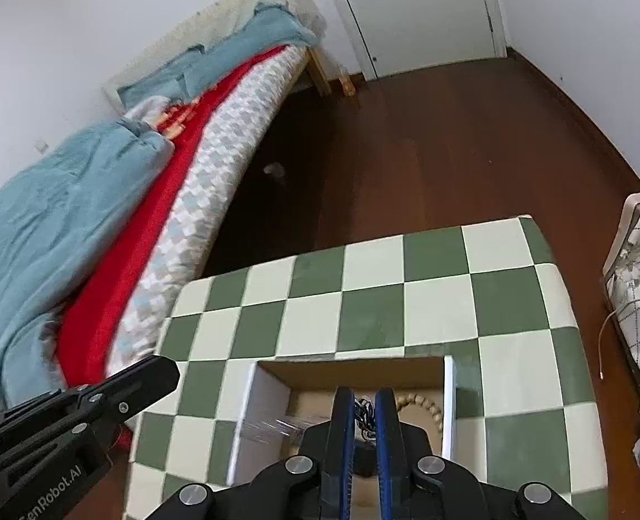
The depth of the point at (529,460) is 21.3 cm.
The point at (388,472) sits 6.8 cm from the camera.
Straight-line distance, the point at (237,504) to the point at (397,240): 39.7 cm.
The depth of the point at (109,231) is 71.5 cm.
